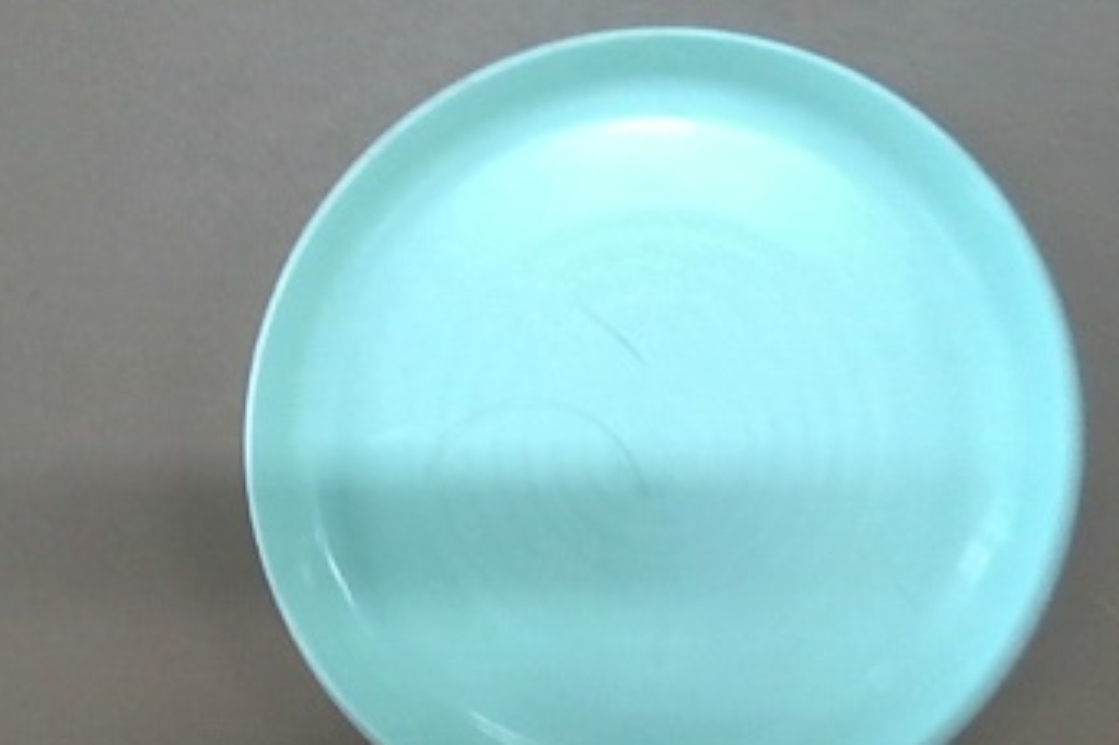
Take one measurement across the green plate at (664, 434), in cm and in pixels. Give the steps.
Real span ≈ 18.7 cm
Edges: (247, 441), (1077, 441)
Span in the image = 1077 - 247 = 830 px
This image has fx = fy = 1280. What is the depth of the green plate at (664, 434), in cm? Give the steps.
Depth = focal length * real span / span in the image = 1280 * 18.7 / 830 = 28.8 cm
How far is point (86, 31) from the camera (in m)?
0.287
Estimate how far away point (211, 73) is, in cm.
28.8
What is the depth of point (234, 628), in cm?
31.3
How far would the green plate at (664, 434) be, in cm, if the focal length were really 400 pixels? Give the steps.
Depth = focal length * real span / span in the image = 400 * 18.7 / 830 = 9.0 cm
